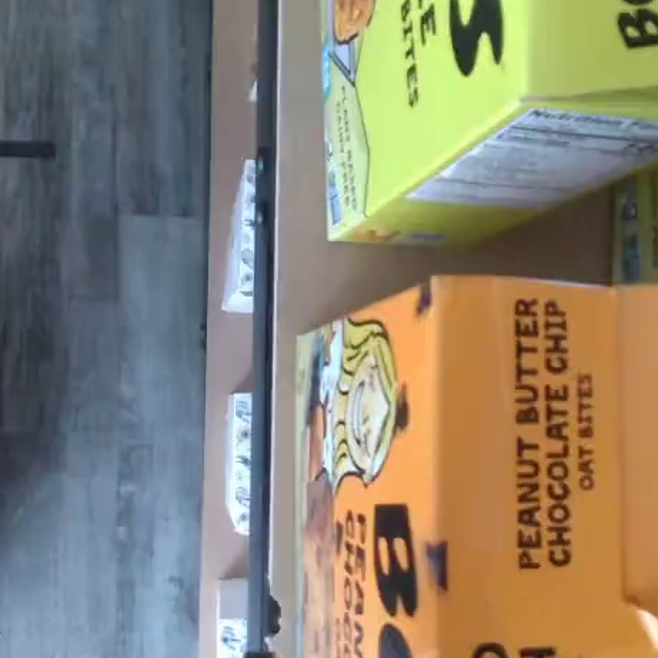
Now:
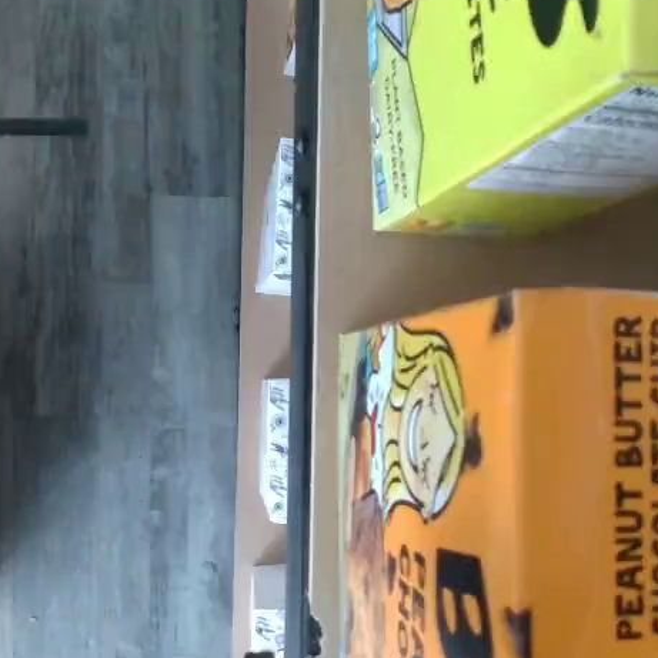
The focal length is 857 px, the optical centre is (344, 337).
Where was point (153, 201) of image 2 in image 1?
[120, 221]
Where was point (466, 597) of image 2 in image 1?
[396, 540]
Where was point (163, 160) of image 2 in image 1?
[130, 181]
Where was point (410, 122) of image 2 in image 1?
[358, 141]
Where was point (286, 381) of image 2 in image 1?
[250, 394]
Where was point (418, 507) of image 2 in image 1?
[360, 474]
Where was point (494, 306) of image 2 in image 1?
[418, 291]
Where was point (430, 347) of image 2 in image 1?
[371, 335]
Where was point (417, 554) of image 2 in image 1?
[359, 515]
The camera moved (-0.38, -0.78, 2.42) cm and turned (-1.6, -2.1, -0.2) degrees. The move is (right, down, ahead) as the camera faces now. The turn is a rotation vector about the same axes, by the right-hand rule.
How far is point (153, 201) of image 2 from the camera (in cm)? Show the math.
In image 1: (120, 221)
Lens distortion: small
Corrected for the turn = (120, 221) rotated by (1.6, 2.1, 0.2) degrees = (153, 197)
Parallax in y = 197 − 201 = -4 px, too small to triangulate
Depth by eye ≈ 98.2 cm
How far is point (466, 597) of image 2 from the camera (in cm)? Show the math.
In image 1: (396, 540)
Lens distortion: small
Corrected for the turn = (396, 540) rotated by (1.6, 2.1, 0.2) degrees = (427, 516)
Parallax in y = 516 − 597 = -81 px
Pixels from centre = 516 − 337 = 179 px
Depth = (focal length × move down − pixels from centre × move ahead) / parallax = (857 × (-0.78) − 179 × 2.42) / (-81) = (-668.46 − 433.18) / (-81) = -1101.64 / (-81) = 13.6 cm
